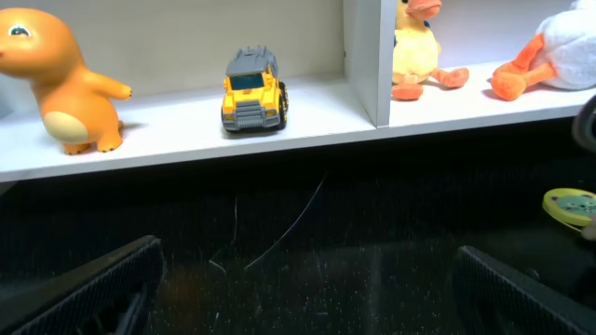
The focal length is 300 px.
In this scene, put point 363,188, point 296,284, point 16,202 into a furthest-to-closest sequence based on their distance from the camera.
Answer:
point 16,202 > point 363,188 > point 296,284

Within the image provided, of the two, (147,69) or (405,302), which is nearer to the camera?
(405,302)

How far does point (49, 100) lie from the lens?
0.954ft

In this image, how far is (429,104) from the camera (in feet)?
1.044

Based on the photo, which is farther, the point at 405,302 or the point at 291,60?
the point at 291,60

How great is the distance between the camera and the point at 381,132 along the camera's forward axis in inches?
12.15

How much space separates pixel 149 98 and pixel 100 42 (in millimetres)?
98

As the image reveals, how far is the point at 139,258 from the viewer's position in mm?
87

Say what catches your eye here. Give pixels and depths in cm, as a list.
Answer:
- divider wall (363, 60): 31.7 cm

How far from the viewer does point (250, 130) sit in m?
0.332

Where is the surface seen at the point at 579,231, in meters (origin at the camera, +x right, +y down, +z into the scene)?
(0.259, 0.057, 0.269)

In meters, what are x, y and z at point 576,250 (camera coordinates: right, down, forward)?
(0.244, 0.071, 0.256)

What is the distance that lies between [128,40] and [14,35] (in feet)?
0.640

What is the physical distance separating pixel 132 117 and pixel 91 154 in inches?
3.46

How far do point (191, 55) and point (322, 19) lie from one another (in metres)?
0.196

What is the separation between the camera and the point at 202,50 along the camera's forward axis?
0.439m

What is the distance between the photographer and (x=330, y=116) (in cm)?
34.0

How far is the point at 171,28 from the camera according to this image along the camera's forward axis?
420 millimetres
